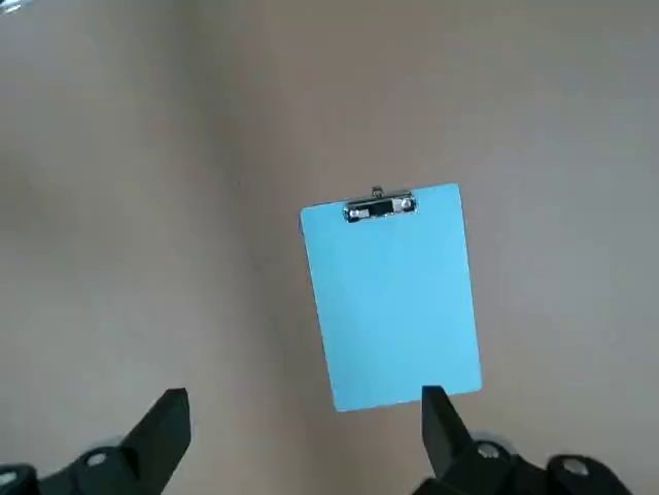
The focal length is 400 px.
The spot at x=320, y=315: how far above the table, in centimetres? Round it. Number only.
0
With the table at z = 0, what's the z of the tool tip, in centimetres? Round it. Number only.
40
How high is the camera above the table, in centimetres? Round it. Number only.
55
